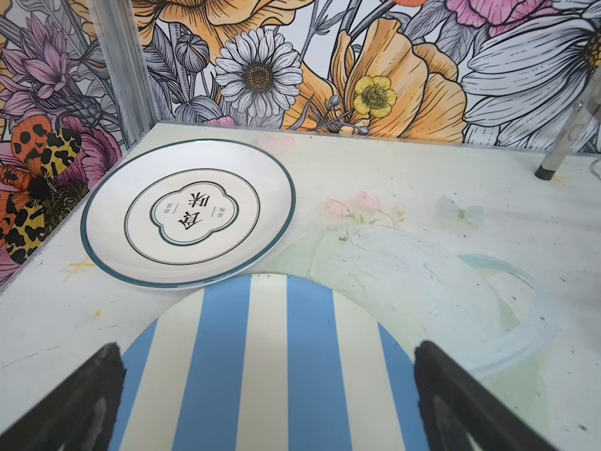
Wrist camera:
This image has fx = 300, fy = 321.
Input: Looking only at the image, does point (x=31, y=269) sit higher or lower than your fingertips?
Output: Point (x=31, y=269) is higher in the image.
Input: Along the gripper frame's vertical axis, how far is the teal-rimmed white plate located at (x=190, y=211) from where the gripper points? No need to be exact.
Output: You'd move 0.06m down.
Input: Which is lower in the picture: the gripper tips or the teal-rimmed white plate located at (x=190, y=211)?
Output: The gripper tips are lower in the picture.
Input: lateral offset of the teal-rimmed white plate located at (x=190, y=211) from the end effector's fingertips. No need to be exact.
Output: Should be 0.08m to the left.
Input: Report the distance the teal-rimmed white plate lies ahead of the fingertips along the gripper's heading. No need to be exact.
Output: 0.19m in the pointing direction.
